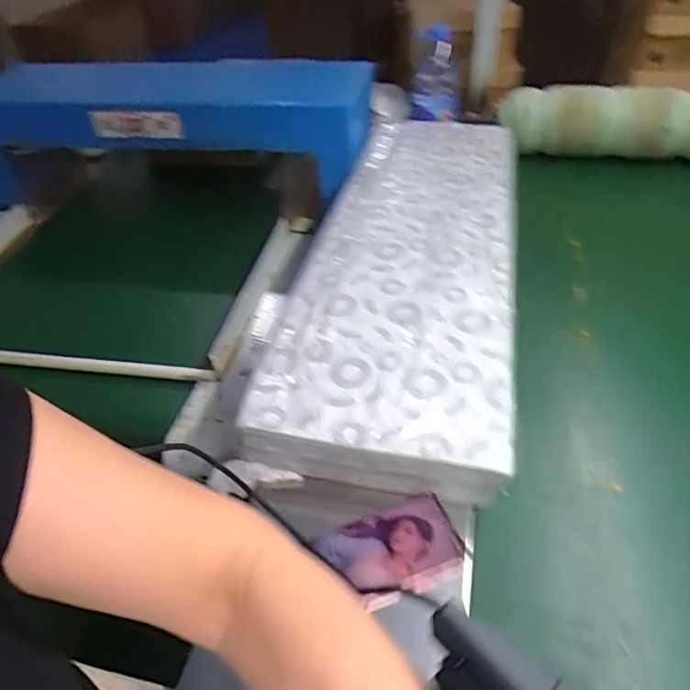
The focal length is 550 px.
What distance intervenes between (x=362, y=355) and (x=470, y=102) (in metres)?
1.01

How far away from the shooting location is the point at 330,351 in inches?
26.54

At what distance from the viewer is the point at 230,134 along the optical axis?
3.560ft

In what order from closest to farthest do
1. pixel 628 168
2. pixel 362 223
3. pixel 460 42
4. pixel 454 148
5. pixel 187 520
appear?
pixel 187 520 < pixel 362 223 < pixel 454 148 < pixel 628 168 < pixel 460 42

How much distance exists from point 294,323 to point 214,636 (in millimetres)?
471

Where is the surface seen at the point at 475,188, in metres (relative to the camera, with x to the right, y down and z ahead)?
(0.236, -0.283, 0.989)

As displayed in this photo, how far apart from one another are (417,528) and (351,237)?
18.81 inches

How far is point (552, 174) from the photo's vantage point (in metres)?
1.36

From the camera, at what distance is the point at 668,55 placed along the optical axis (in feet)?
4.01

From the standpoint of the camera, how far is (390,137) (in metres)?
1.17

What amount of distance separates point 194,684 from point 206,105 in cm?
97.4

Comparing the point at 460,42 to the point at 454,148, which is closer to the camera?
the point at 454,148

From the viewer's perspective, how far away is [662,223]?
4.410 feet

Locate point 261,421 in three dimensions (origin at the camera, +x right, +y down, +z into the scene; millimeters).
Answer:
(-90, 82, 585)

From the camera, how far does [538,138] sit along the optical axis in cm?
126.8

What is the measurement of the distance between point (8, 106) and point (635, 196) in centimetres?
143.5

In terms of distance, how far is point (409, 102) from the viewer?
53.10 inches

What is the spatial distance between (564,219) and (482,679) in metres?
1.38

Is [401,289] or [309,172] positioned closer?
[401,289]

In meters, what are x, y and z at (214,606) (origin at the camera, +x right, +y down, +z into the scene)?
(-0.067, 0.134, 0.280)

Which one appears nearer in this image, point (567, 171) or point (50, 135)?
point (50, 135)

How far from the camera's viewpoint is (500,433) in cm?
57.1

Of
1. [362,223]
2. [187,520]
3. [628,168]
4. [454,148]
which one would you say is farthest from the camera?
[628,168]
